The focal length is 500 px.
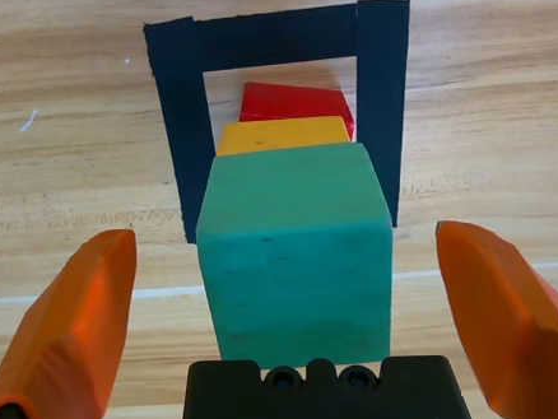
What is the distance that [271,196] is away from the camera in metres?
0.114

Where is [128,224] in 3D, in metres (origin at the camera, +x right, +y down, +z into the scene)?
(-0.073, 0.007, 0.239)

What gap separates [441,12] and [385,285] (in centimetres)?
12.6

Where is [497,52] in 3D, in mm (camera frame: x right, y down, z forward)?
(86, -62, 202)

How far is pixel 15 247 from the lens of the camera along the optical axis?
0.245 meters

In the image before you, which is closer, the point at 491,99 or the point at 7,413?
the point at 7,413

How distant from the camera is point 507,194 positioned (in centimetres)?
23.4

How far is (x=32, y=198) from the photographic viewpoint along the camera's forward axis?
23.1 centimetres

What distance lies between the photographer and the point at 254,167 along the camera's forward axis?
12.5 centimetres

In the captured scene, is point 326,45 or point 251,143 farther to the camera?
point 326,45

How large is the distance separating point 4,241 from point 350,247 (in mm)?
201

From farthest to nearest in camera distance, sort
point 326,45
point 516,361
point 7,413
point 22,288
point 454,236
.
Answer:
point 22,288 → point 326,45 → point 454,236 → point 516,361 → point 7,413

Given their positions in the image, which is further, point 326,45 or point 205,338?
point 205,338

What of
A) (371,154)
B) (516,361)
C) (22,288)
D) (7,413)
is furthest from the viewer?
(22,288)

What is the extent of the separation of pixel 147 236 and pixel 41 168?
57 mm

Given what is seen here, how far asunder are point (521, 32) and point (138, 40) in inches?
5.90

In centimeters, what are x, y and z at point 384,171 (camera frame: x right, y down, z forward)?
(4.7, -1.7, 22.8)

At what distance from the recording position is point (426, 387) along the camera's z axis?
77 millimetres

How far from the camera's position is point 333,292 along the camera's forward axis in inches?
4.62

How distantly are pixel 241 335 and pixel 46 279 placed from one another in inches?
6.83

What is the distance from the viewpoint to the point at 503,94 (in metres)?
0.211

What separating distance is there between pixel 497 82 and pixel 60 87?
0.180 meters

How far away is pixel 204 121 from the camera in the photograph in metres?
0.214
